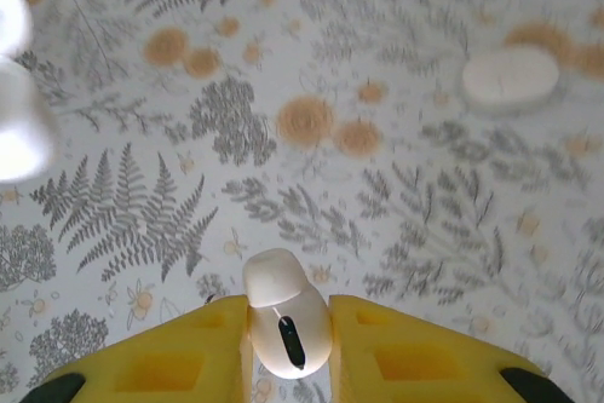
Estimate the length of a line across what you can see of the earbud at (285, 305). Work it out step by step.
Real size ≈ 2.3 cm
Endpoints: (274, 250), (300, 378)
Size in the image = √((300 − 274)² + (378 − 250)²) = 131 px
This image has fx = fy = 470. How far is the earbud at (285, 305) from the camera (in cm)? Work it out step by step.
Depth = focal length × real size / size in the image = 470 × 2.3 / 131 = 8.3 cm
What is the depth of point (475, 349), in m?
0.07
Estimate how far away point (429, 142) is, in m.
0.32
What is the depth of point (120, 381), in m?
0.06
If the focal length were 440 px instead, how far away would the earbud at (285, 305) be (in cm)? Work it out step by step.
Depth = focal length × real size / size in the image = 440 × 2.3 / 131 = 7.7 cm
